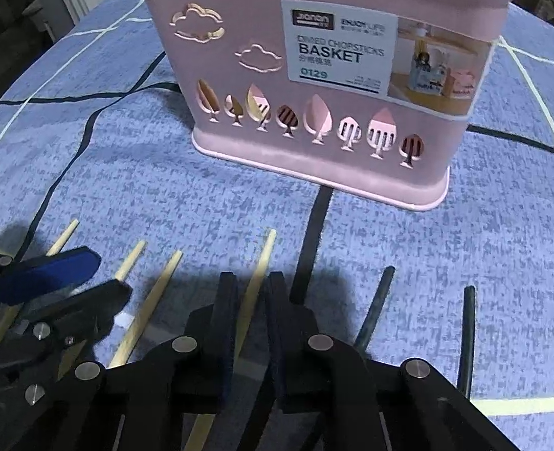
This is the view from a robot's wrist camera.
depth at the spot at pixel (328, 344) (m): 0.081
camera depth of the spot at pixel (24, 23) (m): 1.850
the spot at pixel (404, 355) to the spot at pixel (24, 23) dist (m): 3.645
